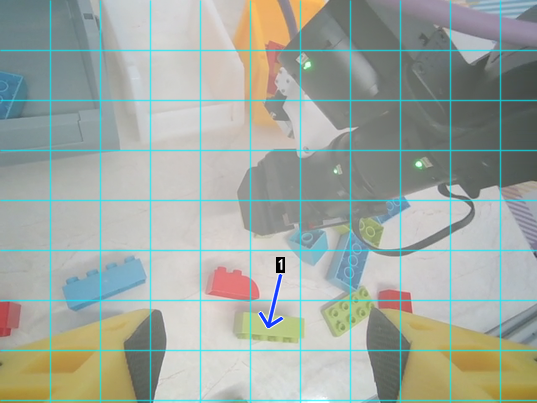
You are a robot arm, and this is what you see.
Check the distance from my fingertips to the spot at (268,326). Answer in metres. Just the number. 0.233
